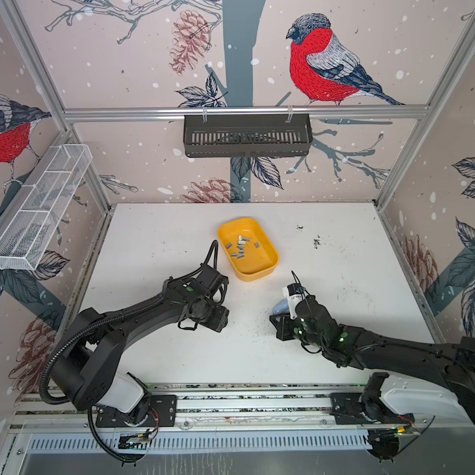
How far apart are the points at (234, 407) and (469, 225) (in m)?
0.802
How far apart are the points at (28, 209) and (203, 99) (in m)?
0.612
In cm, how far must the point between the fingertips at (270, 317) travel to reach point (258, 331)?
6.9
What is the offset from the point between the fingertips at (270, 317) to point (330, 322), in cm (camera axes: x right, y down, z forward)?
11.0, -4.8, -19.3
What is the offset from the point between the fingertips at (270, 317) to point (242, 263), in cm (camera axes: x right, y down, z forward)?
-7.6, -14.0, 18.3
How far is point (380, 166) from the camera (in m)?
1.128
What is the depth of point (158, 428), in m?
0.724
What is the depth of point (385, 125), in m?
1.003
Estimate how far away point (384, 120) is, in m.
0.989
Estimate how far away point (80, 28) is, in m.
0.781
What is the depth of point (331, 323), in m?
0.662
